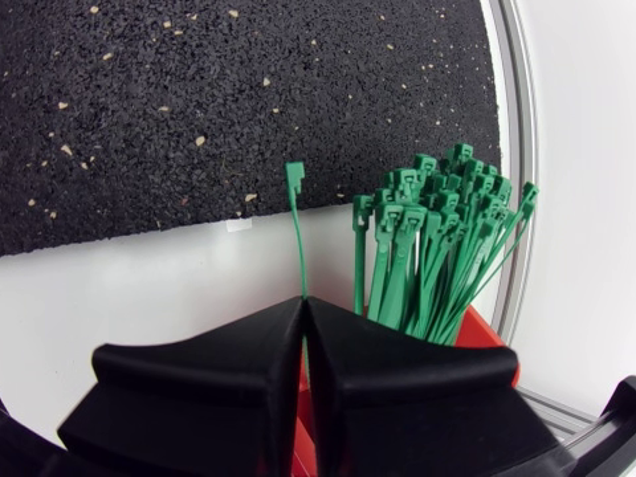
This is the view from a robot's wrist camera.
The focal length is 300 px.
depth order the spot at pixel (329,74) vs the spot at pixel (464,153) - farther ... The spot at pixel (329,74).
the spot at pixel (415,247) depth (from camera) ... 0.12 m.
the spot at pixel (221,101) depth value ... 0.13 m.
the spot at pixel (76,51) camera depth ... 0.08 m.
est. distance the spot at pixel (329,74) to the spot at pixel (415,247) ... 0.11 m.
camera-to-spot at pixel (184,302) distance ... 0.15 m.
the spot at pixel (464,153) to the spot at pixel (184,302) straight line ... 0.16 m.
